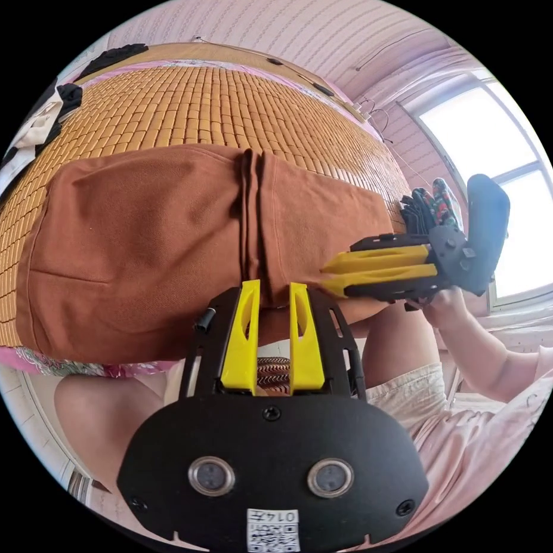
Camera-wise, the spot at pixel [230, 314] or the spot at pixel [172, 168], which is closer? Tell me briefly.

The spot at pixel [230, 314] is closest.

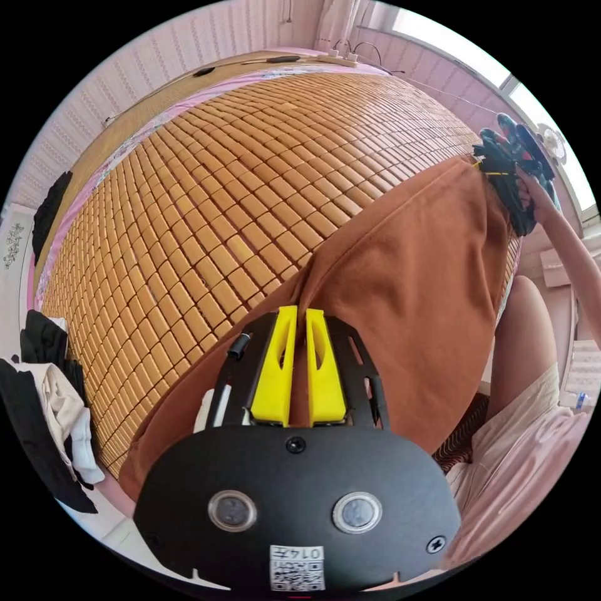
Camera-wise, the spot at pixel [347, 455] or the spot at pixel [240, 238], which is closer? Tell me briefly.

The spot at pixel [347, 455] is closest.

